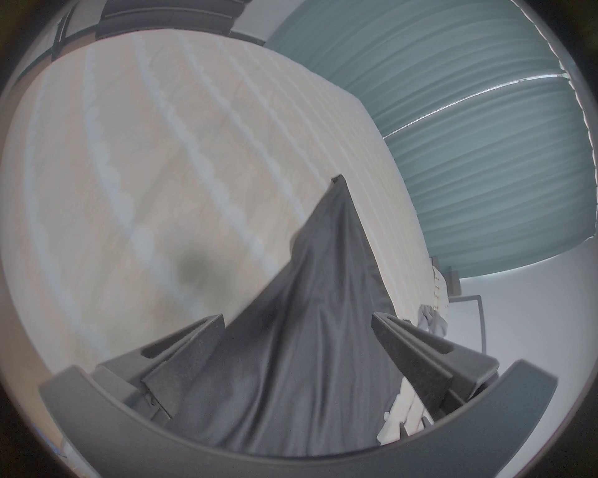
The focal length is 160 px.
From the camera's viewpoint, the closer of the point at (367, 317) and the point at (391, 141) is the point at (367, 317).
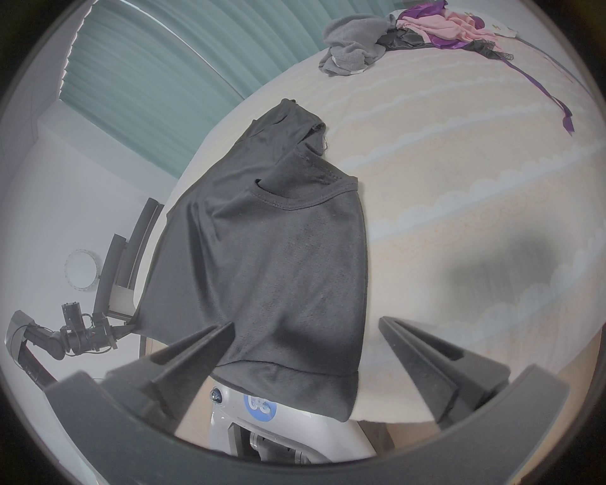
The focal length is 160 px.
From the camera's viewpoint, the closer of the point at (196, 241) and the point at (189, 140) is the point at (196, 241).
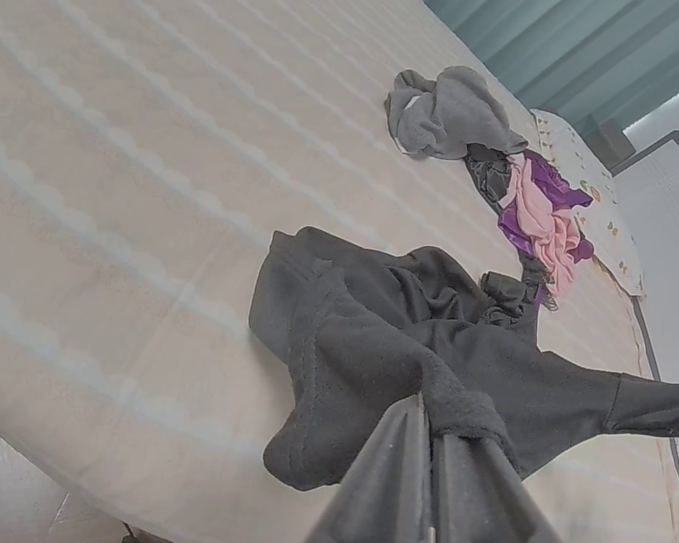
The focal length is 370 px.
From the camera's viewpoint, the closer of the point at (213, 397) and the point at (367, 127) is the point at (213, 397).
